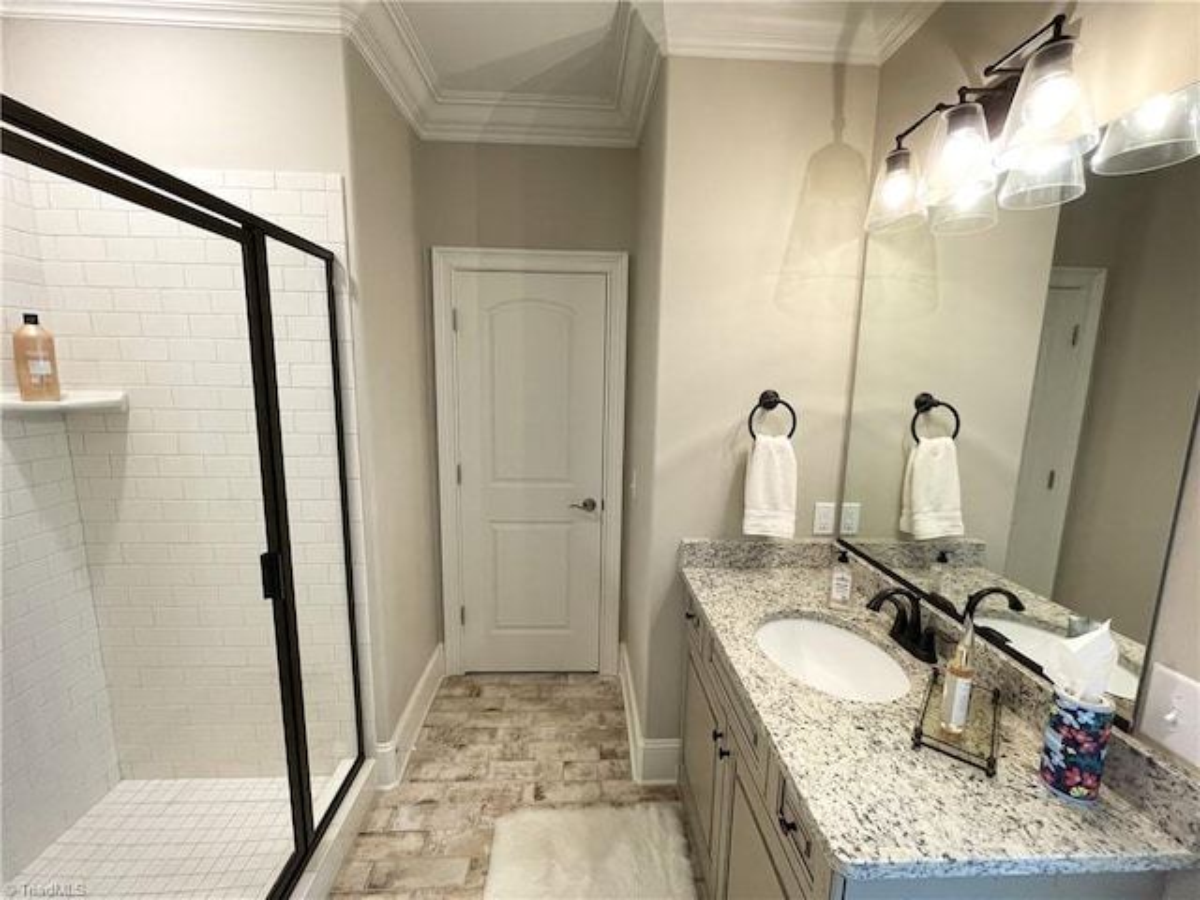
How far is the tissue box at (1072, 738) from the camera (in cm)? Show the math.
Edges: (1083, 702), (1064, 798)
Actual size ~ 16.5 cm
Apparent size = sqrt((1083 - 1064)**2 + (798 - 702)**2) = 98 px
Focal length ~ 510 px
Distance = focal length * actual size / apparent size = 510 * 16.5 / 98 = 85.9 cm
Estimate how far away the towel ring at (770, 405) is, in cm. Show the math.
Edges: (761, 392), (791, 439)
Actual size ~ 19.4 cm
Apparent size = sqrt((791 - 761)**2 + (439 - 392)**2) = 56 px
Distance = focal length * actual size / apparent size = 510 * 19.4 / 56 = 176.7 cm
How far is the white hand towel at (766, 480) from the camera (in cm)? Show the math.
Edges: (774, 435), (767, 537)
Actual size ~ 34.4 cm
Apparent size = sqrt((774 - 767)**2 + (537 - 435)**2) = 102 px
Distance = focal length * actual size / apparent size = 510 * 34.4 / 102 = 172.0 cm
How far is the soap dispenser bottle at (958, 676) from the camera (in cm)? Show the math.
Edges: (966, 618), (954, 734)
Actual size ~ 22.8 cm
Apparent size = sqrt((966 - 954)**2 + (734 - 618)**2) = 117 px
Distance = focal length * actual size / apparent size = 510 * 22.8 / 117 = 99.4 cm
